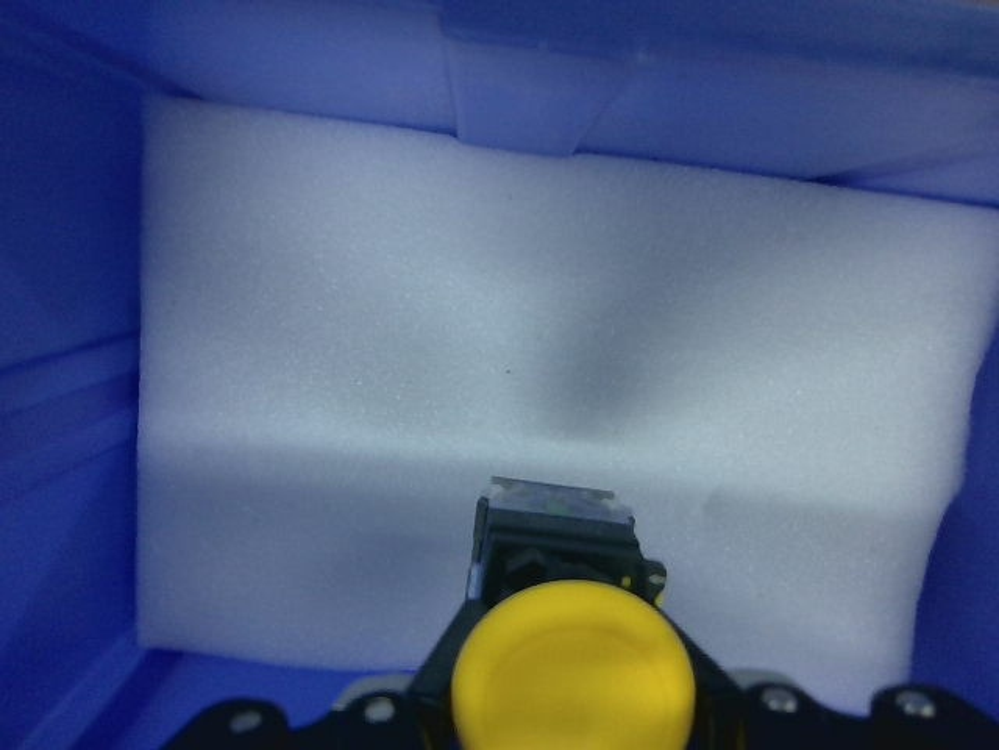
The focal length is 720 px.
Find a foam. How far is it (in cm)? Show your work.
Position in the image: (394, 319)
Opposite edges: (142, 369), (959, 478)
Span in the image = √((959 - 142)² + (478 - 369)²) = 824 px
Actual span ≈ 26.1 cm
Distance from the camera = focal length · actual span / span in the image = 720 · 26.1 / 824 = 22.8 cm
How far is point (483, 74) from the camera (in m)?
0.129
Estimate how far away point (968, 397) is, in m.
0.229
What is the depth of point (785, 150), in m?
0.175
